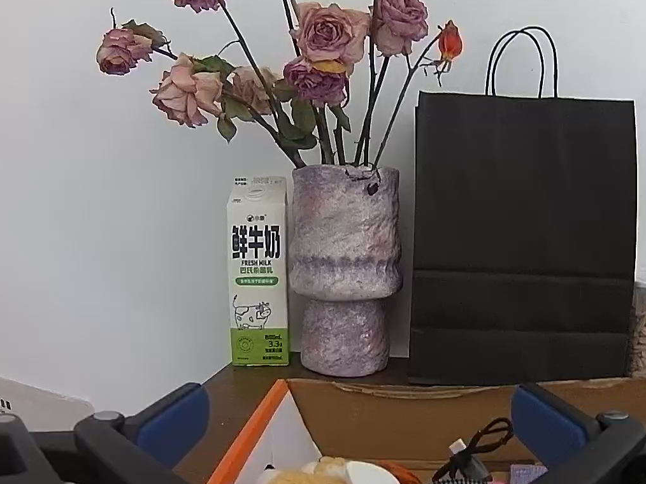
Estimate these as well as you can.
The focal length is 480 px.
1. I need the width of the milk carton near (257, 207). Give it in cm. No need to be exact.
About 7 centimetres.
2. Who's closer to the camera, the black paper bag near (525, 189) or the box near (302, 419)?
The box.
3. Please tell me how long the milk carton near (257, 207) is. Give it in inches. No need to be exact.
About 9 inches.
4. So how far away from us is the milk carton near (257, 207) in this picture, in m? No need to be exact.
About 0.56 metres.
